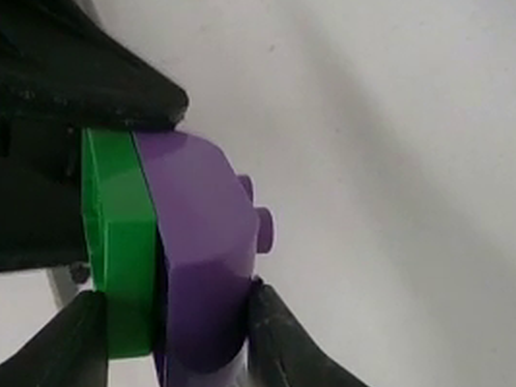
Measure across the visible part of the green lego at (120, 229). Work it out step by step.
True size ≈ 4.7 cm
Edges: (110, 131), (135, 356)
Apparent size = √((135 − 110)² + (356 − 131)²) = 226 px
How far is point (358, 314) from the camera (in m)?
0.374
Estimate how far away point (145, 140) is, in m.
0.162
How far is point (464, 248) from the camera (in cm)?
33.2
